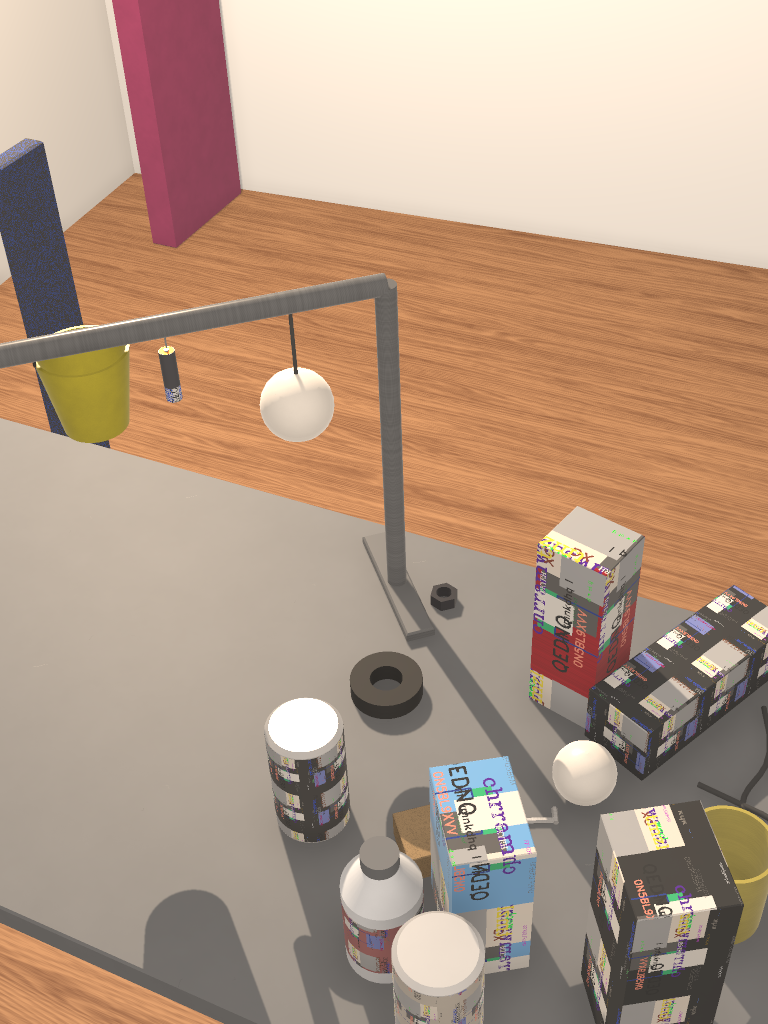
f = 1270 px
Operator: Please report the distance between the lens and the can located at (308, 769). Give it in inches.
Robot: roughly 40.9in
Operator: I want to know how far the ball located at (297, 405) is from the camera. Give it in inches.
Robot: roughly 44.5in
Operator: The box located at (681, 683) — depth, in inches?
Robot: roughly 45.1in
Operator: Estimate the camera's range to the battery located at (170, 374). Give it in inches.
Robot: roughly 43.0in
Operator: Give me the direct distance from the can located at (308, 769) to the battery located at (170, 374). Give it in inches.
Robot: roughly 14.0in
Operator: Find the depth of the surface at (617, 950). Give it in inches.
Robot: roughly 34.2in
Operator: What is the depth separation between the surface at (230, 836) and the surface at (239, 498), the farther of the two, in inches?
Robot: roughly 14.1in
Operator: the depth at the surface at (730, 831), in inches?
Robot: roughly 40.6in
